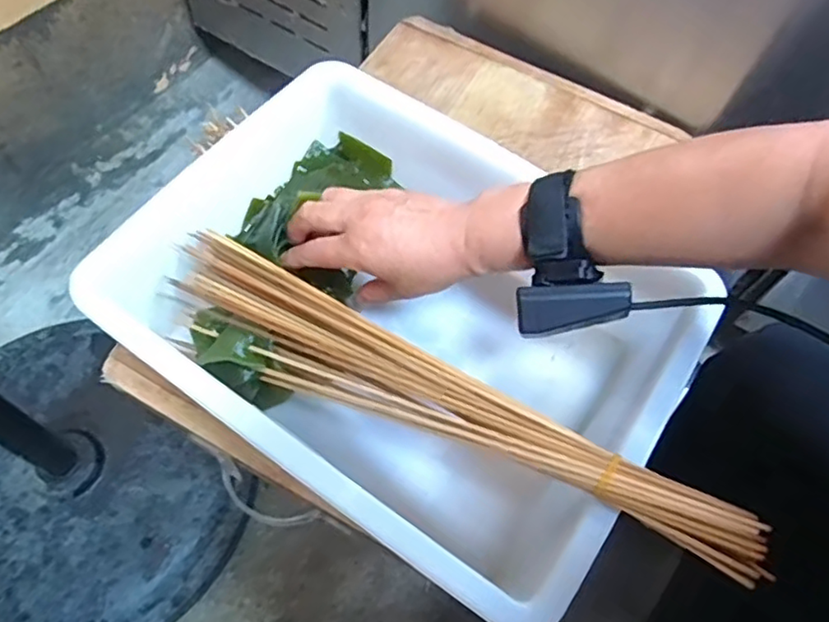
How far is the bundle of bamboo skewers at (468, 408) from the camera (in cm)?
38.0
